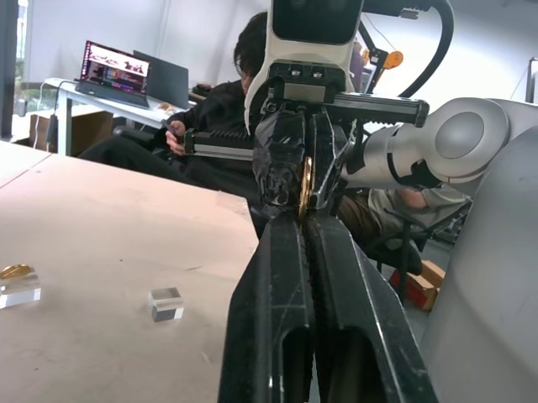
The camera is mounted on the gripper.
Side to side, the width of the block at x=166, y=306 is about 3.1 cm.
